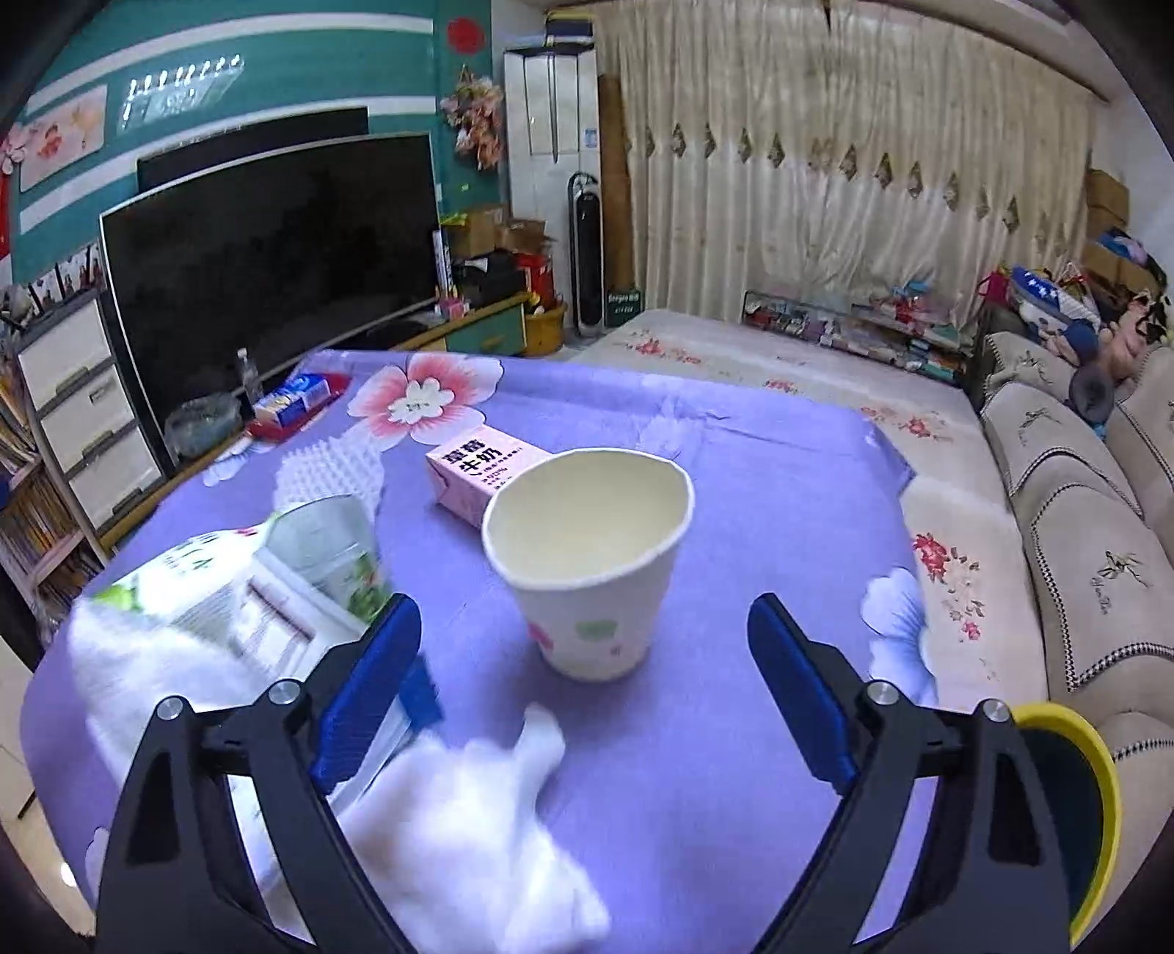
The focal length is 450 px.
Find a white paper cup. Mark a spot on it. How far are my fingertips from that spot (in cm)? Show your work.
Where the fingertips would meet: pixel (586, 604), depth ≈ 12.9 cm
White paper cup: pixel (585, 531), depth ≈ 17.6 cm
Ahead = object depth - fingertip depth = 17.6 - 12.9 = 4.7 cm
Right of the fingertips ≈ 0.0 cm
Down from the fingertips ≈ -1.6 cm
Distance = sqrt(ahead^2 + right^2 + down^2) = sqrt(4.7^2 + 0.0^2 + (-1.6)^2) = 5.0 cm
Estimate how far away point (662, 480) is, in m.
0.174
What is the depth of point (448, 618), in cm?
22.1
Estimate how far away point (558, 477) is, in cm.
17.7
